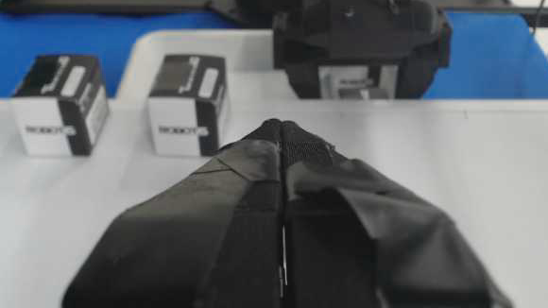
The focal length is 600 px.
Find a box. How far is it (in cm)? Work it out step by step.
Position in the image: (59, 100)
Edges: (59, 55), (59, 155)
Size in the image = 155 - 55 = 100 px
Actual size ≈ 7.5 cm
Depth = focal length * actual size / size in the image = 600 * 7.5 / 100 = 45.0 cm
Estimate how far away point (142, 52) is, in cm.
63.8
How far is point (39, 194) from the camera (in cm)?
41.9
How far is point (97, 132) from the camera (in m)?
0.458
